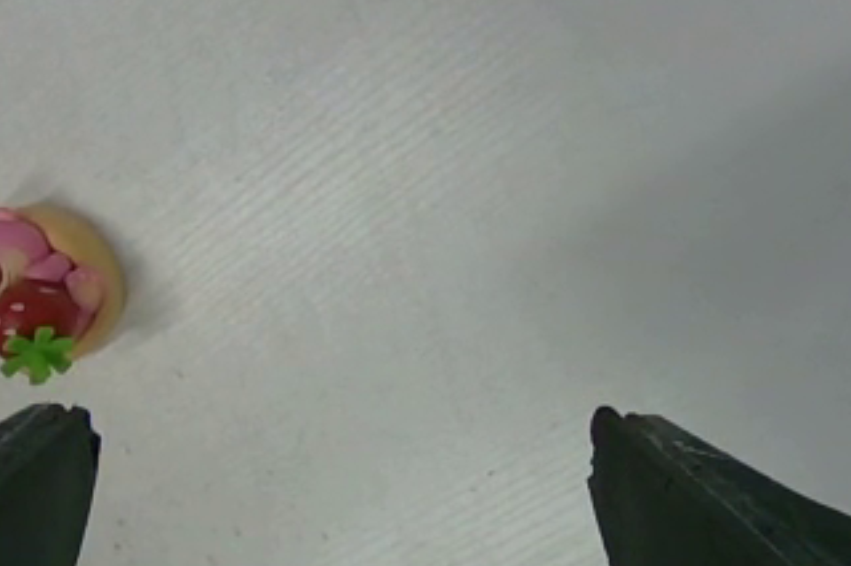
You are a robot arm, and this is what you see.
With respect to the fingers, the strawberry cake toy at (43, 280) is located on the left.
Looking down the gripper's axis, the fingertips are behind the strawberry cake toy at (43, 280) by 0.14 meters.
